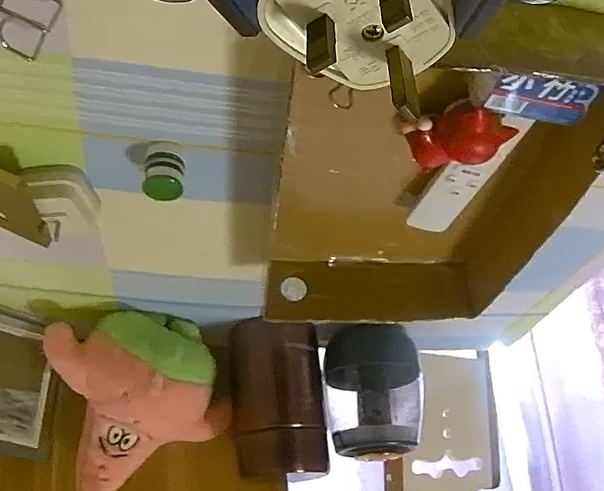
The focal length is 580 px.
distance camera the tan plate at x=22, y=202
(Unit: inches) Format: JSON {"estimate_in": 16.5}
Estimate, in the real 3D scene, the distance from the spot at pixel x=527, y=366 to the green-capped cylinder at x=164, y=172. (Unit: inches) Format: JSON {"estimate_in": 64.1}
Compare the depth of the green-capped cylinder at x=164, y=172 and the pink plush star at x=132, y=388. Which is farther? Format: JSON {"estimate": "pink plush star"}
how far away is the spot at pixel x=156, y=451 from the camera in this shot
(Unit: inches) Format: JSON {"estimate_in": 28.1}
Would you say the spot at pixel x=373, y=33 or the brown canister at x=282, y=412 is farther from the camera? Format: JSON {"estimate": "brown canister at x=282, y=412"}
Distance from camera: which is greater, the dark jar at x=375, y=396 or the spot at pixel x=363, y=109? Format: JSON {"estimate": "dark jar at x=375, y=396"}
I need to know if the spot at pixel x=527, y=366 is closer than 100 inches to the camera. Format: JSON {"estimate": true}
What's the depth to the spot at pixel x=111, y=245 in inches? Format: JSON {"estimate_in": 21.6}
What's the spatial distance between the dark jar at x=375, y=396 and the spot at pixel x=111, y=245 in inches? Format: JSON {"estimate_in": 14.7}
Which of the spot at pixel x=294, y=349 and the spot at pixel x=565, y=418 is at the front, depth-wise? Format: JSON {"estimate": "spot at pixel x=294, y=349"}
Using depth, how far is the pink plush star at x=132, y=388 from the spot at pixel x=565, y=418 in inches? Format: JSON {"estimate_in": 60.4}
